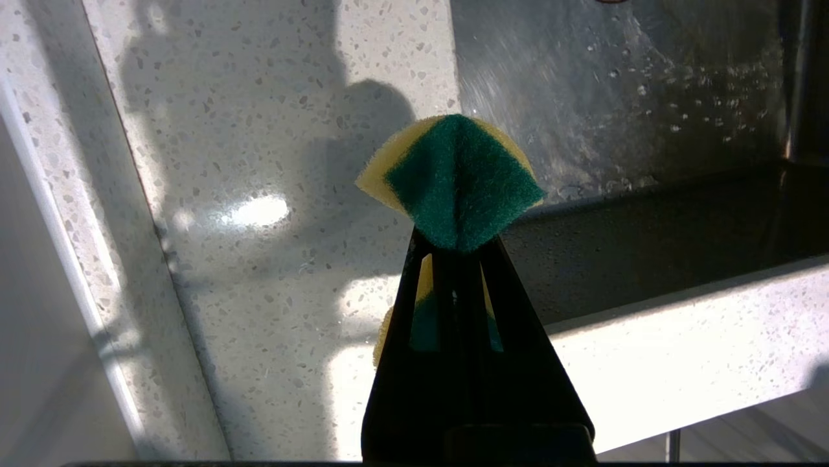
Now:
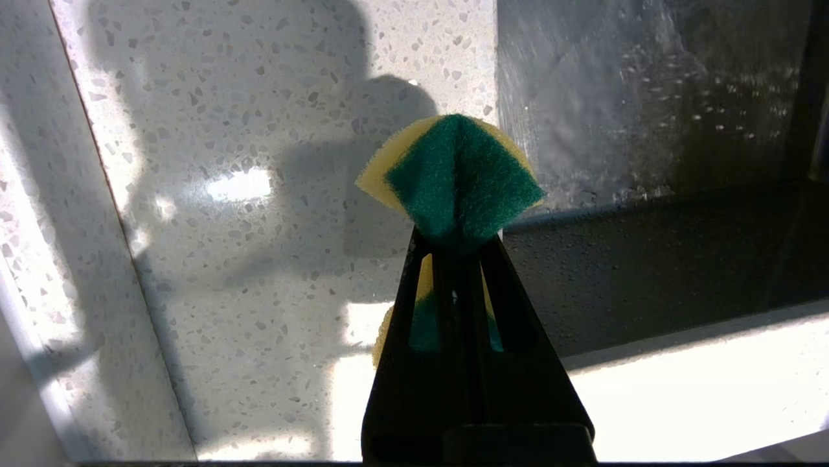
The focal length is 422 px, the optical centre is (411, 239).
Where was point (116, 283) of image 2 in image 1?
[148, 259]
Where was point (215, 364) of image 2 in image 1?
[231, 334]
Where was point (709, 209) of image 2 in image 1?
[691, 195]
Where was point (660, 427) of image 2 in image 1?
[642, 388]
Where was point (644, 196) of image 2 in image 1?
[628, 187]
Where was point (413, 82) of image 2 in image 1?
[385, 82]
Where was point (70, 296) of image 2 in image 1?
[115, 263]
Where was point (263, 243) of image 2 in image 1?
[268, 225]
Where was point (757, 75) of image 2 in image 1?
[728, 70]
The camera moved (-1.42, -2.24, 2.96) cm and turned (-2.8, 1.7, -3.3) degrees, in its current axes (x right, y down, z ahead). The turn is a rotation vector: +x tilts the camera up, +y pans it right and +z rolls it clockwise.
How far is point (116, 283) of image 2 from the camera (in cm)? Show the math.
In image 1: (148, 259)
Lens distortion: small
With the camera's turn undone = (148, 259) rotated by (2.8, -1.7, 3.3) degrees = (130, 223)
Disparity in y = 223 - 283 = -60 px
Pixels from centre = 223 - 239 = -16 px
Depth = (focal length · move down - pixels from centre · move ahead) / disparity = (422 · (-2.24) - (-16) · 2.96) / (-60) = (-945.28 - (-47.36)) / (-60) = -897.92 / (-60) = 15.0 cm
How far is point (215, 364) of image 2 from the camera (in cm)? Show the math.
In image 1: (231, 334)
Lens distortion: small
With the camera's turn undone = (231, 334) rotated by (2.8, -1.7, 3.3) degrees = (213, 303)
Disparity in y = 303 - 364 = -61 px
Pixels from centre = 303 - 239 = 64 px
Depth = (focal length · move down - pixels from centre · move ahead) / disparity = (422 · (-2.24) - 64 · 2.96) / (-61) = (-945.28 - 189.44) / (-61) = -1134.72 / (-61) = 18.6 cm
